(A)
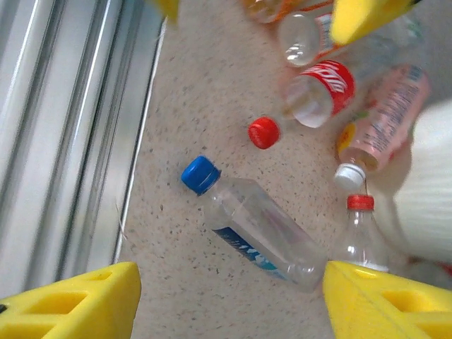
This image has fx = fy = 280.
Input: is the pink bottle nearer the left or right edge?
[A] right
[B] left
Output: A
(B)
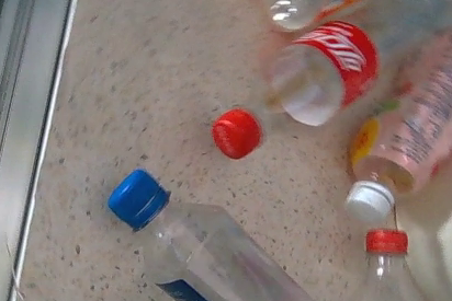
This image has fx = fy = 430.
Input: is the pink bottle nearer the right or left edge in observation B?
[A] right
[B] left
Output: A
